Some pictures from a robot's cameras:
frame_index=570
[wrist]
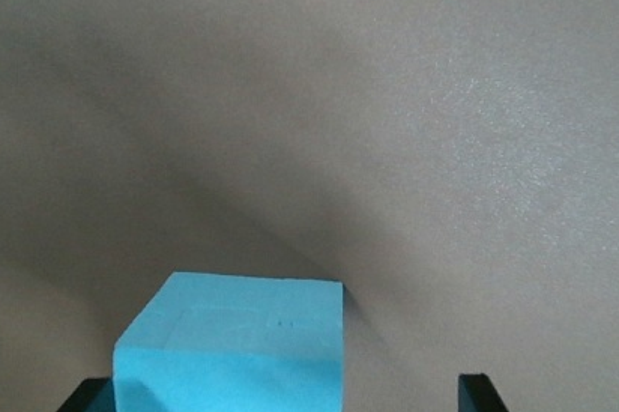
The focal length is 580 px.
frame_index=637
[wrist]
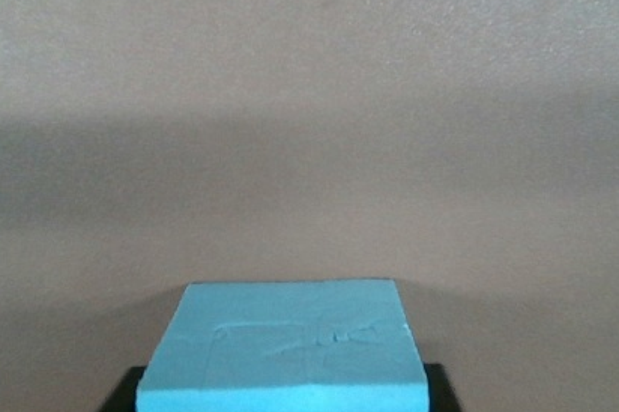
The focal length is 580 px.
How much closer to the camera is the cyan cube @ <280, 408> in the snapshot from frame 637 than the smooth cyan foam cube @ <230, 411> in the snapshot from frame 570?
3.3cm.

